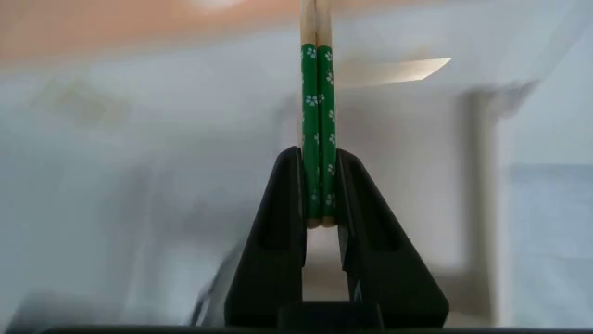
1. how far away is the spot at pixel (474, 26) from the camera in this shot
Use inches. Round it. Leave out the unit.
15
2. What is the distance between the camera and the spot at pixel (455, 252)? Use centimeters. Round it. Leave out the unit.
57
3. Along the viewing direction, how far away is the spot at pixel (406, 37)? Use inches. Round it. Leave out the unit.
16
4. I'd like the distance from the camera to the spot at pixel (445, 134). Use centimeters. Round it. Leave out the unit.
61
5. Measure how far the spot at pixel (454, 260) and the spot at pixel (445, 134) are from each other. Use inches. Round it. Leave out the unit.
10
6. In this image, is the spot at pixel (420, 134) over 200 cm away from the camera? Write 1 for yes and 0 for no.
0
